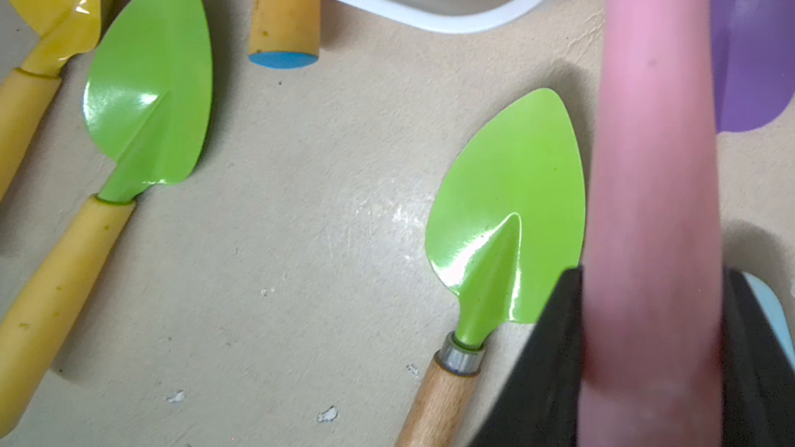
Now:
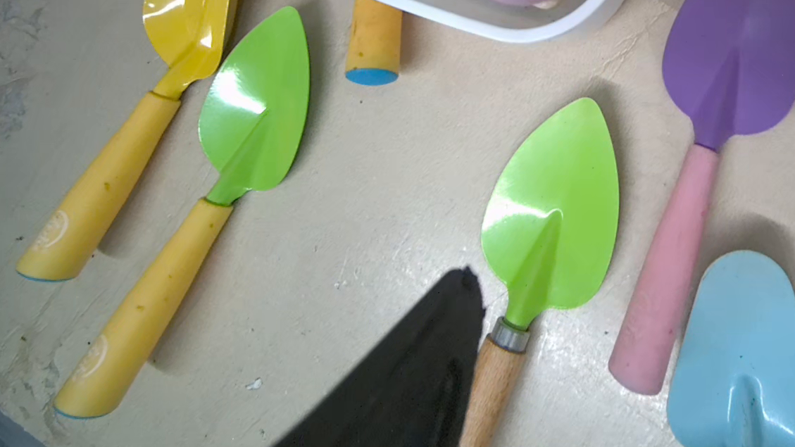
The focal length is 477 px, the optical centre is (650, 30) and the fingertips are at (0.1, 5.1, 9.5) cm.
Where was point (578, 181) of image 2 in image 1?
[538, 183]
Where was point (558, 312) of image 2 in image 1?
[516, 327]
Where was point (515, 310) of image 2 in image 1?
[467, 328]
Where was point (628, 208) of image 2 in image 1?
[594, 212]
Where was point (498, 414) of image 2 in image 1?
[448, 443]
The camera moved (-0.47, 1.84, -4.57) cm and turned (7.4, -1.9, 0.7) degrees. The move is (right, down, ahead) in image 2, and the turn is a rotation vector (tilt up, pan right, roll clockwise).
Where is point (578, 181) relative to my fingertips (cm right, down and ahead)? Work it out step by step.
Match in image 1: (538, 183)
Lens distortion: small
Without the rotation = (538, 183) rotated by (-7.4, 1.9, -0.7) degrees = (552, 254)
Shift in y = 254 - 181 = 73 px
Pixels from centre = 254 - 30 = 224 px
Depth = (focal length * move down - pixels from centre * move ahead) / shift = (477 * 1.84 - 224 * (-4.57)) / 73 = (877.68 - (-1023.68)) / 73 = 1901.36 / 73 = 26.0 cm
Right of the camera ~ -3.9 cm
Down from the camera ~ 7.7 cm
Offset = (right, down, depth) - fingertips = (-3.9, 7.7, 26.0) - (0.1, 5.1, 9.5) = (-4.0, 2.6, 16.5) cm
Would closing now pinch that exact spot? no
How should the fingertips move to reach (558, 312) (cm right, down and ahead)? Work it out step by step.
Match in image 1: (516, 327)
Lens distortion: small
Without the rotation = (516, 327) rotated by (-7.4, 1.9, -0.7) degrees = (525, 419)
Shift in y = 419 - 312 = 107 px
Pixels from centre = 419 - 30 = 389 px
Depth = (focal length * move down - pixels from centre * move ahead) / shift = (477 * 1.84 - 389 * (-4.57)) / 107 = (877.68 - (-1777.73)) / 107 = 2655.41 / 107 = 24.8 cm
Right of the camera ~ -4.8 cm
Down from the camera ~ 13.7 cm
Offset = (right, down, depth) - fingertips = (-4.8, 13.7, 24.8) - (0.1, 5.1, 9.5) = (-4.9, 8.6, 15.3) cm
Would closing now pinch that exact spot? no
